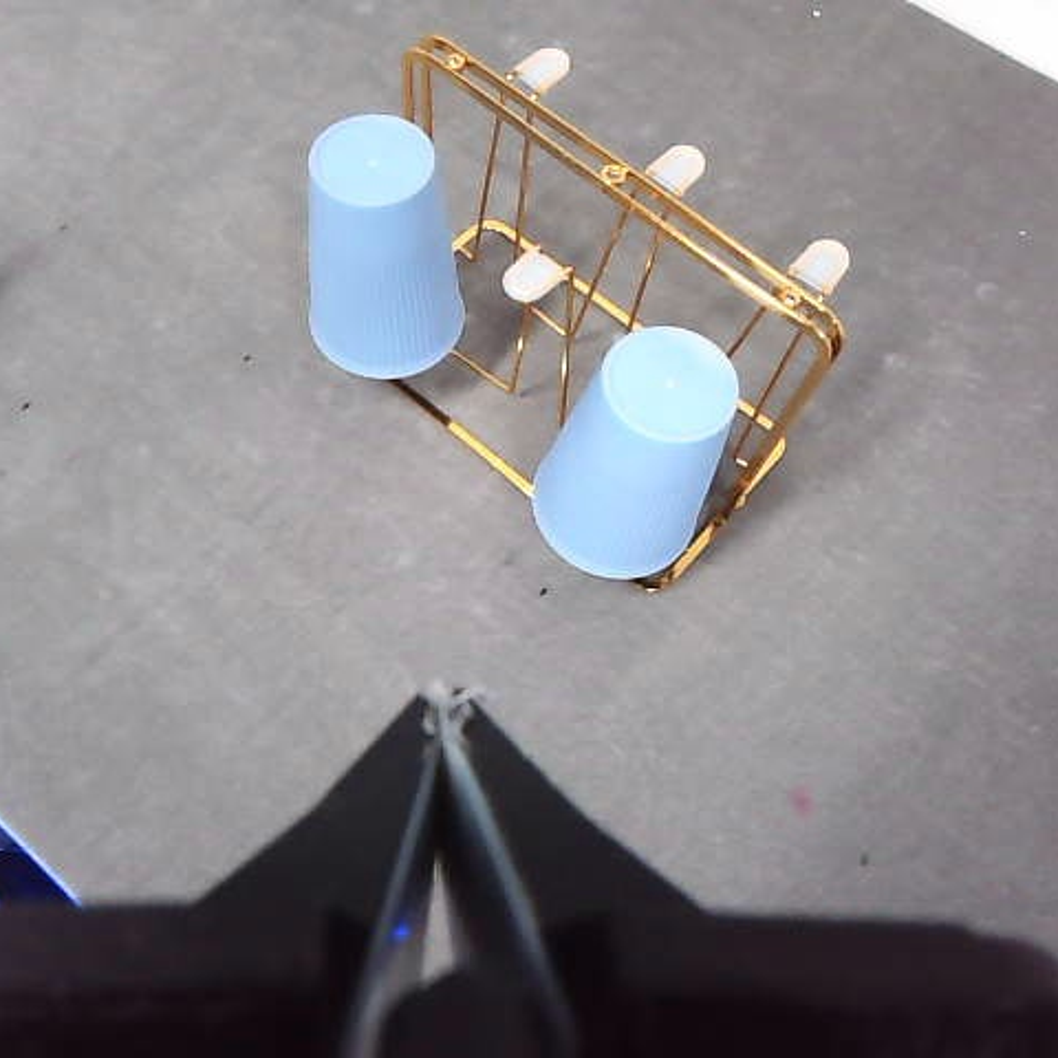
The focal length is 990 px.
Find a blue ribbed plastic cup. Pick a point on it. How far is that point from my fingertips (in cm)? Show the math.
Where the fingertips would meet: at (459, 764), depth ≈ 12.3 cm
Blue ribbed plastic cup: at (627, 468), depth ≈ 40.9 cm
Ahead = object depth − fingertip depth = 40.9 − 12.3 = 28.6 cm
Right of the fingertips ≈ 7.1 cm
Down from the fingertips ≈ -5.3 cm
Distance = √(ahead² + right² + down²) = √(28.6² + 7.1² + (-5.3)²) = 29.9 cm
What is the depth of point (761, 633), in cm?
51.4
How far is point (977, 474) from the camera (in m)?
0.556
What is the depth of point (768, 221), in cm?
62.3
